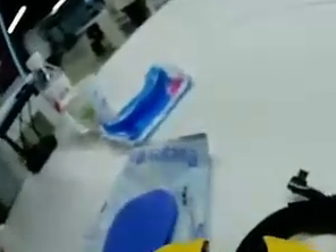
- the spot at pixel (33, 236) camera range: 32.6cm.
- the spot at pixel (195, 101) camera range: 30.3cm.
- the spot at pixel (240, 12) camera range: 44.8cm.
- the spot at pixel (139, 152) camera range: 25.8cm.
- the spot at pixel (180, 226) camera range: 18.3cm.
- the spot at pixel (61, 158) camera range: 44.0cm.
